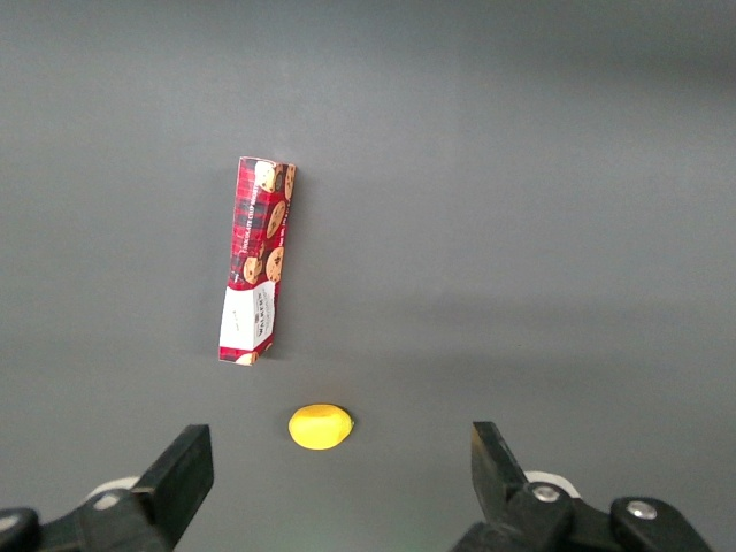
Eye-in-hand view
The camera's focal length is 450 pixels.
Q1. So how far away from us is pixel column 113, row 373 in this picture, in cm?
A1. 58.7 cm

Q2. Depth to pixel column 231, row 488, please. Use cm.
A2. 62.9 cm

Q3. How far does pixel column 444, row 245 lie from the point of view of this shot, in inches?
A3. 22.1 in

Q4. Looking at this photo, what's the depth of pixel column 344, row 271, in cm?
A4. 56.7 cm

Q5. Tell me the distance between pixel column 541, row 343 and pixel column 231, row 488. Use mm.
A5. 475 mm

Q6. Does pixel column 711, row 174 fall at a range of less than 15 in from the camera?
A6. no

